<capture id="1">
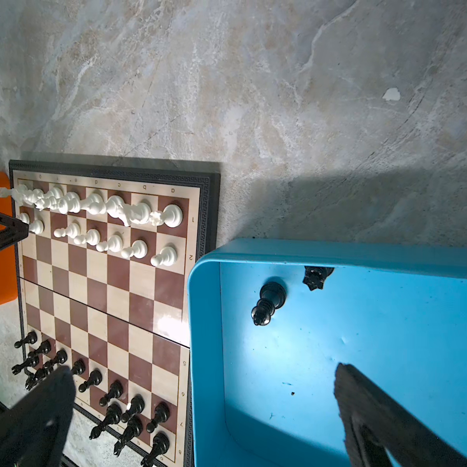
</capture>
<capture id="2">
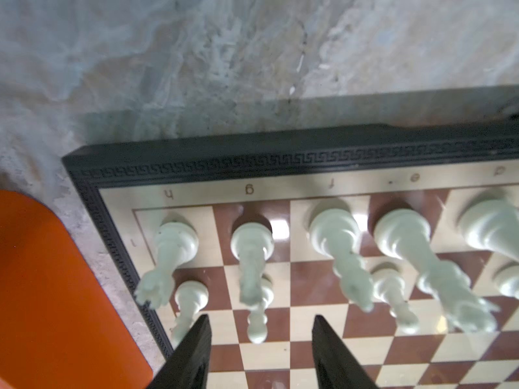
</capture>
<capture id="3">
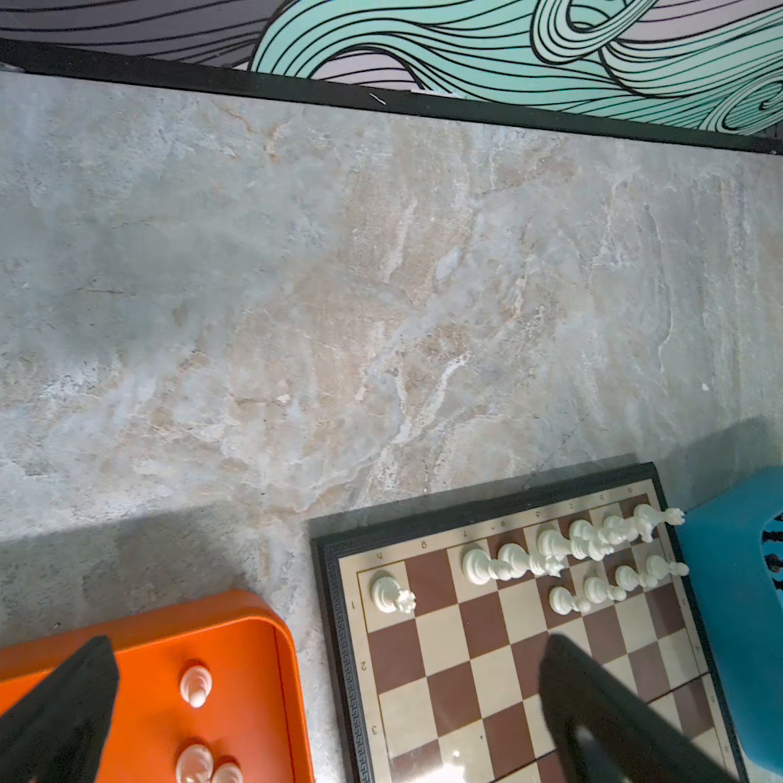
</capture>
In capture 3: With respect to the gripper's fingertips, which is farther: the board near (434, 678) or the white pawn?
The board
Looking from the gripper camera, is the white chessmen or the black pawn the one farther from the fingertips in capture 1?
The black pawn
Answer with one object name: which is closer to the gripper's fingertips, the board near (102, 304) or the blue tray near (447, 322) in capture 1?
The blue tray
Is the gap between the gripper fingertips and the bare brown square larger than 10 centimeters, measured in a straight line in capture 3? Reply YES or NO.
YES
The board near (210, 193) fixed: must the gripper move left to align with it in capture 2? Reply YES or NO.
YES
